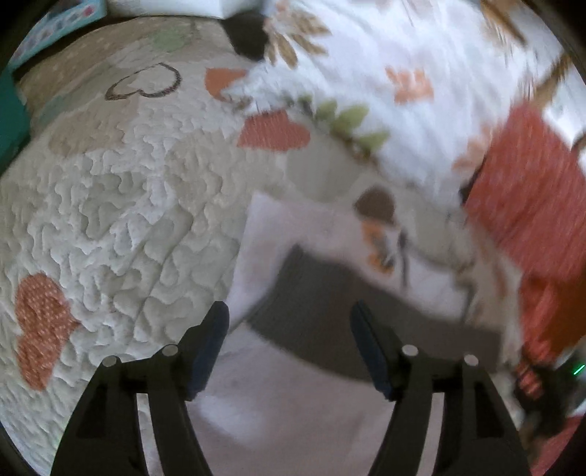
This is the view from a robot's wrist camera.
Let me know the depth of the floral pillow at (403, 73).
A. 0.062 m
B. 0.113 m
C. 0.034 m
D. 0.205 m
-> D. 0.205 m
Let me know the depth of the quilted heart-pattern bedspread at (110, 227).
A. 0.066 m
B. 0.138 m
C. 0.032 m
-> B. 0.138 m
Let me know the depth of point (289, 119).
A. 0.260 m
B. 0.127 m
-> A. 0.260 m
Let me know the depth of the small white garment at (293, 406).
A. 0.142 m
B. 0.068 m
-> A. 0.142 m
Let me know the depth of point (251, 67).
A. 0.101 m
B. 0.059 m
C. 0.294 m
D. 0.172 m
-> C. 0.294 m
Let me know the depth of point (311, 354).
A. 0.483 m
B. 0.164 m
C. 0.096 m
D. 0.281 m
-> B. 0.164 m
